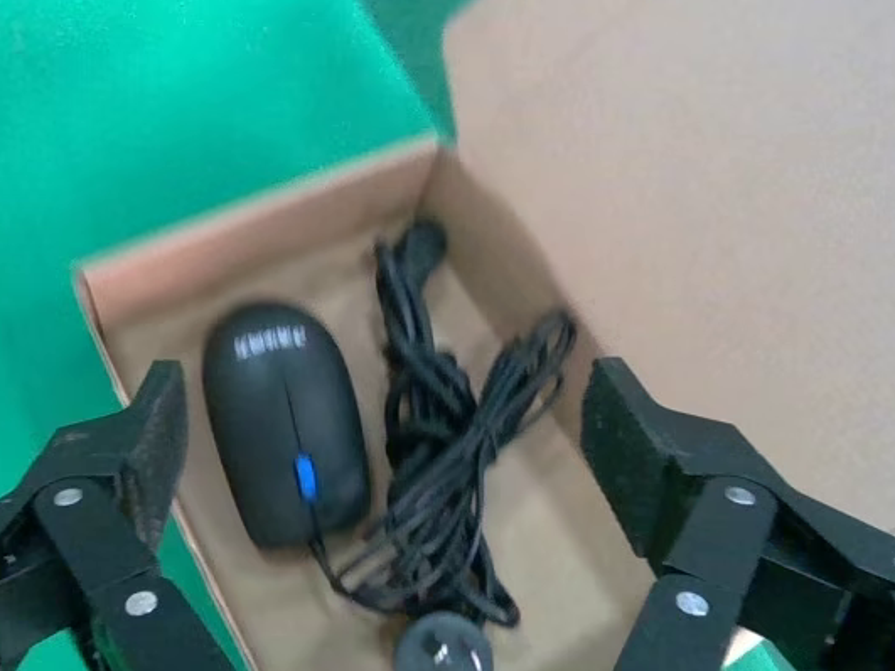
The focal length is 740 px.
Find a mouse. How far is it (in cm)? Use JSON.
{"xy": [287, 420], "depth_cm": 30.8}
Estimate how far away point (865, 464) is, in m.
0.246
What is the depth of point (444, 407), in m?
0.312
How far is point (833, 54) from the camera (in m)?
0.239
